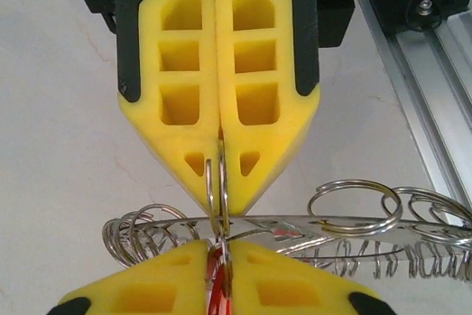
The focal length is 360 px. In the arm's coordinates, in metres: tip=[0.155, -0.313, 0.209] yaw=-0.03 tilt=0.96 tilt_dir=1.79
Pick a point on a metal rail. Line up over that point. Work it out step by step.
Metal rail: pixel (458, 91)
Where the gripper would land: (311, 288)
Error right in the image ≈ 0.132 m
Error up in the image ≈ 0.138 m
Image right, in the arm's axes = (cos(yaw), sin(yaw)) = (cos(-0.03), sin(-0.03)) = (1.000, -0.030)
Image up, in the arm's axes = (-sin(yaw), cos(yaw)) = (0.030, 1.000)
Move = error right * image right + error up * image up = 0.132 * (1.000, -0.030) + 0.138 * (0.030, 1.000) = (0.136, 0.134) m
New position = tip + move = (0.155, -0.313) + (0.136, 0.134) = (0.291, -0.179) m
Length of the move = sqrt(0.136^2 + 0.134^2) = 0.191 m
Lined up before the move (within 0.02 m)? 0.191 >= 0.02, so no
